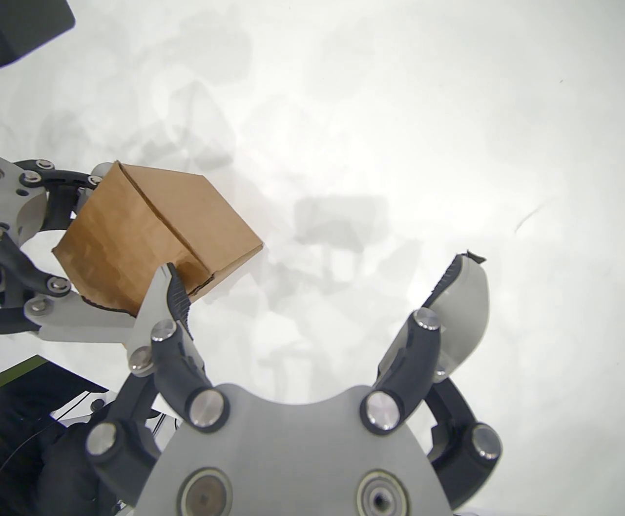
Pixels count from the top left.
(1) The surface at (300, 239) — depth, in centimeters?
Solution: 19.5 cm
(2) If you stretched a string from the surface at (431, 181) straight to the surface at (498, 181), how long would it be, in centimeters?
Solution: 4.8 cm
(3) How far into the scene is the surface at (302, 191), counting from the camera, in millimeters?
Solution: 185 mm
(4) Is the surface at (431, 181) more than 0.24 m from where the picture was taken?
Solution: No
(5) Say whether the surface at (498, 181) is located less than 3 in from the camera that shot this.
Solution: No
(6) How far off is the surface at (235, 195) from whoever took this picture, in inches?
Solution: 7.7 in
